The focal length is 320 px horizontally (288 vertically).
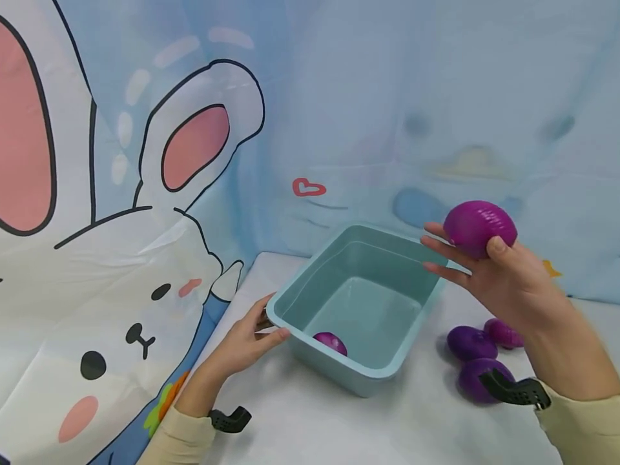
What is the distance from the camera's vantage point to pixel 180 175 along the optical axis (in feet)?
1.602

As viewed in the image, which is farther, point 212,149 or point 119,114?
point 212,149

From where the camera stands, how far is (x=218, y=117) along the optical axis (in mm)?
535

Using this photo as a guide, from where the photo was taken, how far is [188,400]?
44.7 cm

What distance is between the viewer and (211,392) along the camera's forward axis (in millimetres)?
462

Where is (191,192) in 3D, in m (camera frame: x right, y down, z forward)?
(-0.202, -0.076, 0.521)

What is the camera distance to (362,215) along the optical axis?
0.684 metres

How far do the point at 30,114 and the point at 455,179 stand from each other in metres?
0.604

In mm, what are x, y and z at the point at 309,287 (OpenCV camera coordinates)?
(-2, 121, 630)

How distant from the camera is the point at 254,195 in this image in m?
0.706

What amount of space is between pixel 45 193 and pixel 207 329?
476 millimetres

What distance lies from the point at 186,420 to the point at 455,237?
0.441 m

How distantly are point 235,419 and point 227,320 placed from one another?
11.50 inches

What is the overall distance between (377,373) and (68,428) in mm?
389

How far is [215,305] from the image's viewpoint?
2.307ft

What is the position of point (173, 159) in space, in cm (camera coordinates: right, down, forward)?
(-21.4, -12.7, 47.5)

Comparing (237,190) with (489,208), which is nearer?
(489,208)

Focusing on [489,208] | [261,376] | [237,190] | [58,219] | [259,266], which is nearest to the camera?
[58,219]

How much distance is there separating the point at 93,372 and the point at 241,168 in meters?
0.459

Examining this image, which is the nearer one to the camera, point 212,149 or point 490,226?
point 490,226

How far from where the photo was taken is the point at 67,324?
1.149ft

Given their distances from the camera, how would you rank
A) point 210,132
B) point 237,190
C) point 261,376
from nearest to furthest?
point 210,132, point 261,376, point 237,190

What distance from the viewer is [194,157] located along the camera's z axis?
50.8 centimetres
